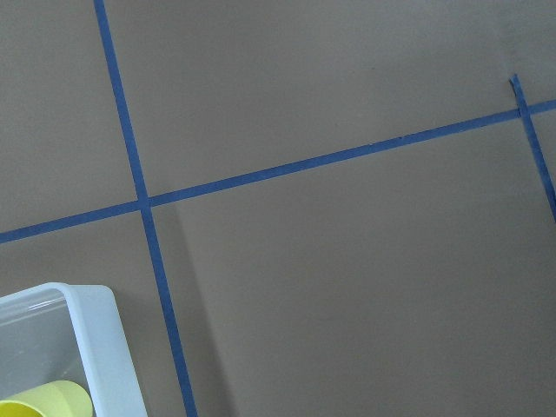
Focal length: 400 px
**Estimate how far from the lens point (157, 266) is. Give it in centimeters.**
38.8

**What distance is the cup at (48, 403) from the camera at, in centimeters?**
32.0

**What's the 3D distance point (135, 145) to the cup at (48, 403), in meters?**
0.236

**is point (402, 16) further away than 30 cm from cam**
yes

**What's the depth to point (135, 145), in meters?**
0.399

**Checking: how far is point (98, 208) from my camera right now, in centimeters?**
39.1

